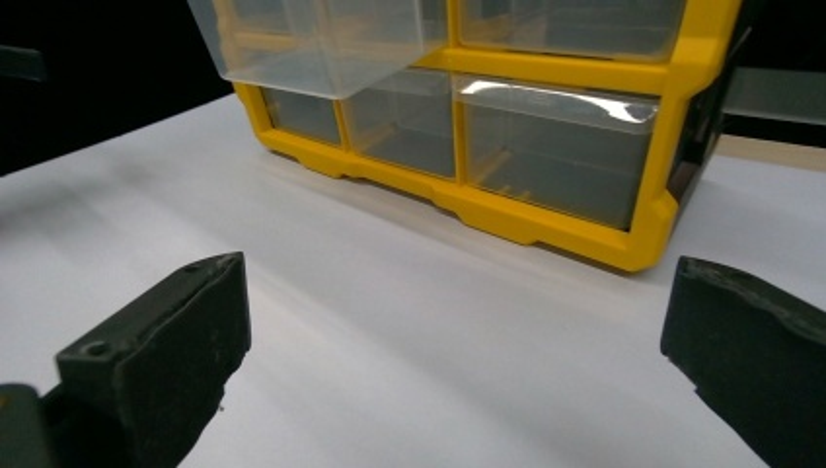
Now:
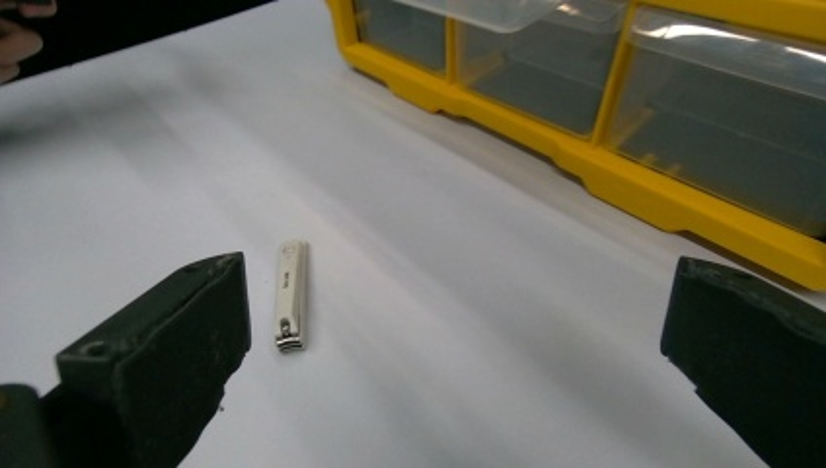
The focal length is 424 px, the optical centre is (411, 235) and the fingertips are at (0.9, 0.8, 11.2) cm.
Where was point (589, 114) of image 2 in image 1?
[450, 159]
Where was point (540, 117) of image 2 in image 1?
[418, 168]
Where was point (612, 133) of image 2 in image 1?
[472, 172]
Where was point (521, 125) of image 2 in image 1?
[403, 177]
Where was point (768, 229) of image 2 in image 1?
[591, 228]
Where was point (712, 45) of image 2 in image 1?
[504, 95]
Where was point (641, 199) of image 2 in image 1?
[502, 222]
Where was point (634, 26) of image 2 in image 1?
[455, 88]
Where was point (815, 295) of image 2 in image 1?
[638, 276]
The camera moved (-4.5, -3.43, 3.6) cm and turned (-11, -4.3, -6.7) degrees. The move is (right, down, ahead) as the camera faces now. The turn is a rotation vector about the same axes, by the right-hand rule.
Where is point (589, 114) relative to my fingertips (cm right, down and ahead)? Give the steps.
In image 1: (450, 159)
Lens distortion: small
With the camera's turn undone = (450, 159) rotated by (11, 4.3, 6.7) degrees = (500, 77)
Shift in x = 500 - 589 = -89 px
Pixels from centre = 500 - 411 = 89 px
Depth = (focal length * move right - pixels from centre * move ahead) / shift = (424 * (-4.5) - 89 * 3.6) / (-89) = (-1908 - 320.4) / (-89) = -2228.4 / (-89) = 25.0 cm
Right of the camera = (x - centre x) * depth / focal length = (589 - 411) * 25.0 / 424 = 10.5 cm
Down from the camera = (y - centre y) * depth / focal length = (114 - 235) * 25.0 / 424 = -7.1 cm
From the fingertips = (right, down, depth) - fingertips = (10.5, -7.1, 25.0) - (0.9, 0.8, 11.2) = (9.6, -7.9, 13.8) cm
Between the fingers? no
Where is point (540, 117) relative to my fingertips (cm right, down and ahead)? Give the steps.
In image 1: (418, 168)
Lens distortion: small
With the camera's turn undone = (418, 168) rotated by (11, 4.3, 6.7) degrees = (464, 84)
Shift in x = 464 - 540 = -76 px
Pixels from centre = 464 - 411 = 53 px
Depth = (focal length * move right - pixels from centre * move ahead) / shift = (424 * (-4.5) - 53 * 3.6) / (-76) = (-1908 - 190.8) / (-76) = -2098.8 / (-76) = 27.6 cm
Right of the camera = (x - centre x) * depth / focal length = (540 - 411) * 27.6 / 424 = 8.4 cm
Down from the camera = (y - centre y) * depth / focal length = (117 - 235) * 27.6 / 424 = -7.7 cm
From the fingertips = (right, down, depth) - fingertips = (8.4, -7.7, 27.6) - (0.9, 0.8, 11.2) = (7.5, -8.5, 16.4) cm
Between the fingers? no
